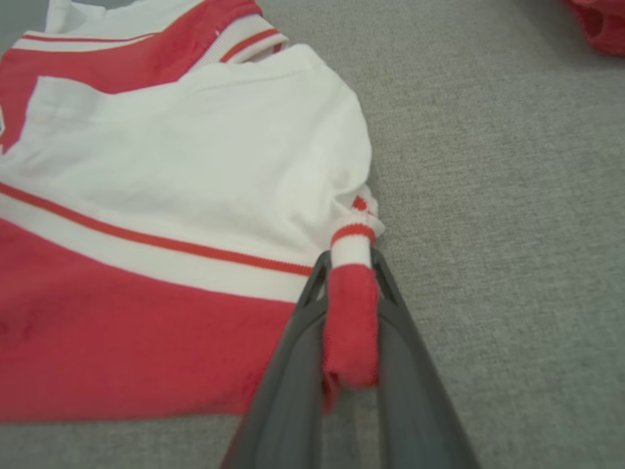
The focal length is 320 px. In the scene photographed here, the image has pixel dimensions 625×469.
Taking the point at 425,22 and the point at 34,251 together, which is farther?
the point at 425,22

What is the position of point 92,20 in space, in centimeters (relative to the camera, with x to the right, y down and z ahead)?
(-15.4, -14.9, 22.6)

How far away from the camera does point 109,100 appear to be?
15.3cm

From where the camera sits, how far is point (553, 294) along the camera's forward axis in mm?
92

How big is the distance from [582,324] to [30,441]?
0.555 ft

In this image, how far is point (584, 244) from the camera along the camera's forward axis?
3.82 inches

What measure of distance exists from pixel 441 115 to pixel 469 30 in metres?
0.076

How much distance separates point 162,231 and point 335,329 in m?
0.076

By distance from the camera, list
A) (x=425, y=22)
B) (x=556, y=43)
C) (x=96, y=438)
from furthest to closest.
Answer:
(x=425, y=22) > (x=556, y=43) > (x=96, y=438)

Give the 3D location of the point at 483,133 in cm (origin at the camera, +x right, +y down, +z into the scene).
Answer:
(7.0, -4.1, 12.5)

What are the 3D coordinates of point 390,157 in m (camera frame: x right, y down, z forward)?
(0.031, -0.030, 0.126)

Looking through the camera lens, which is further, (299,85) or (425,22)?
(425,22)

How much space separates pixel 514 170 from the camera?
114 millimetres

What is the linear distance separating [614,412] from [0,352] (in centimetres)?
18.3

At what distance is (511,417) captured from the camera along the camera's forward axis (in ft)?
0.263

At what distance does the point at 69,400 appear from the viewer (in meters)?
0.098

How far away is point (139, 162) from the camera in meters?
0.129

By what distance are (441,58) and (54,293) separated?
190 mm

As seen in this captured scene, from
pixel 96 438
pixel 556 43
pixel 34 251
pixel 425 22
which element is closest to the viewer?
pixel 96 438

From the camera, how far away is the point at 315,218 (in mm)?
103

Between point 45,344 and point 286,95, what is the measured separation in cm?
12.3

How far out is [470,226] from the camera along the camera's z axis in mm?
106
